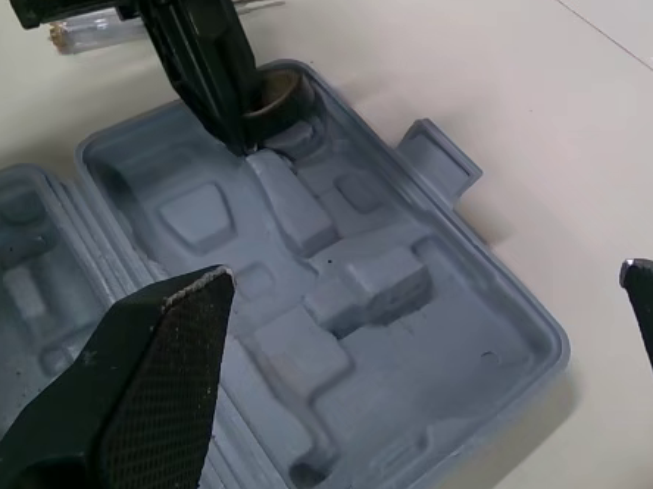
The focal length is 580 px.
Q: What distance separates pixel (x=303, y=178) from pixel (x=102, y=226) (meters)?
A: About 0.087 meters.
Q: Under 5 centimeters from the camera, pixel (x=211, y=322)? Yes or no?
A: No
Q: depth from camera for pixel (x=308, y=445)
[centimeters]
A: That's 19.5 centimeters.
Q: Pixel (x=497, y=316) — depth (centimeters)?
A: Maybe 22.6 centimeters.
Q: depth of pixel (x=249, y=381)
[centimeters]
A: Pixel (x=249, y=381) sits about 20.8 centimeters away.
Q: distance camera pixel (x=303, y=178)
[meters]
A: It's roughly 0.264 meters from the lens.
